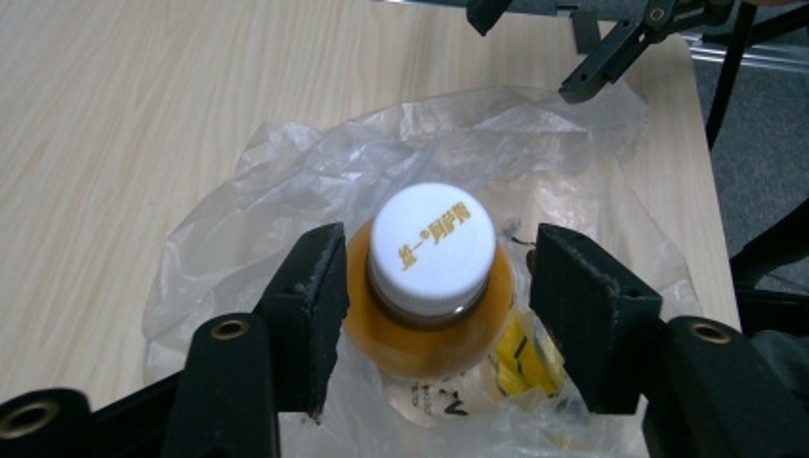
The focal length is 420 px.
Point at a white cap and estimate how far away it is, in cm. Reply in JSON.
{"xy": [430, 256], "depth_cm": 9.1}
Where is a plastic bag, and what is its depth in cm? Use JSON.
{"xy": [531, 149], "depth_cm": 27.0}
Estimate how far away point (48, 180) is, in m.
0.29
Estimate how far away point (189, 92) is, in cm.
31.8
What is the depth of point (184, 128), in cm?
30.5
